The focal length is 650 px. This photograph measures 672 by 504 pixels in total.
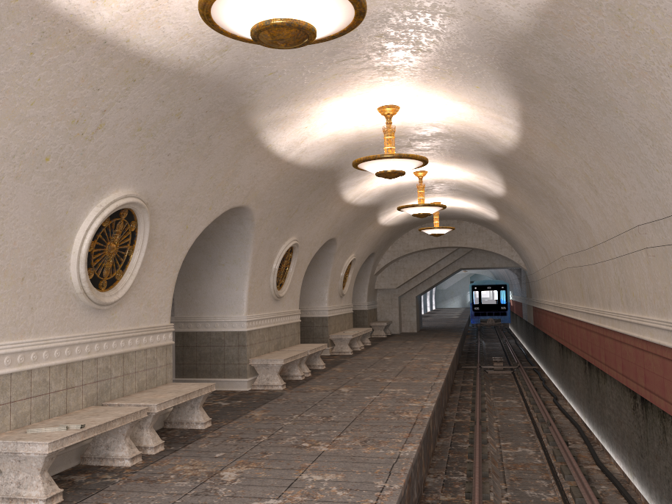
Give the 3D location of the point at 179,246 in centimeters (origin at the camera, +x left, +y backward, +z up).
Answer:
(195, -810, 7)

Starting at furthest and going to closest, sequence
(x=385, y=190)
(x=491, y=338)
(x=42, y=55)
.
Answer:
1. (x=491, y=338)
2. (x=385, y=190)
3. (x=42, y=55)

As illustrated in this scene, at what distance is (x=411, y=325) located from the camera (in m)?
25.2

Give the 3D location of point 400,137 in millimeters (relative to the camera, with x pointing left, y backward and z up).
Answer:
(-1023, -10298, 1821)

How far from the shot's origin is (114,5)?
456cm

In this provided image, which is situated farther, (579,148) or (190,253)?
(190,253)

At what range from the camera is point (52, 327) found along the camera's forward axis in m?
5.91

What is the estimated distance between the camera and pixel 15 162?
4945mm

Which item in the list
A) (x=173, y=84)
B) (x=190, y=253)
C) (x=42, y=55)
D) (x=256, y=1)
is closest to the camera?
(x=256, y=1)

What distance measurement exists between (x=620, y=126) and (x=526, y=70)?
102 centimetres

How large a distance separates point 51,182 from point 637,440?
24.6ft

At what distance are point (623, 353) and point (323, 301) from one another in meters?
9.19

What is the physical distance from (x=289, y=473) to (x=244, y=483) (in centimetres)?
45

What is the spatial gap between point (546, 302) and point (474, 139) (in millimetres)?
9343

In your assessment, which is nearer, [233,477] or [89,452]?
[233,477]

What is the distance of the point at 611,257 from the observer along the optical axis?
27.6ft

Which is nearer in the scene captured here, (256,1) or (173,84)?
(256,1)

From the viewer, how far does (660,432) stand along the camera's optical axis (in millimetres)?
7251

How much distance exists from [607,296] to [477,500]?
3627 millimetres

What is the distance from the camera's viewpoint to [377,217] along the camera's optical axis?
1727 centimetres

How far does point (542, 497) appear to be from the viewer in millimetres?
8560

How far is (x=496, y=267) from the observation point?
83.0 ft

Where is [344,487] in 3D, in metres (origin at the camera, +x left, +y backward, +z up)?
(-0.06, -5.29, -1.90)
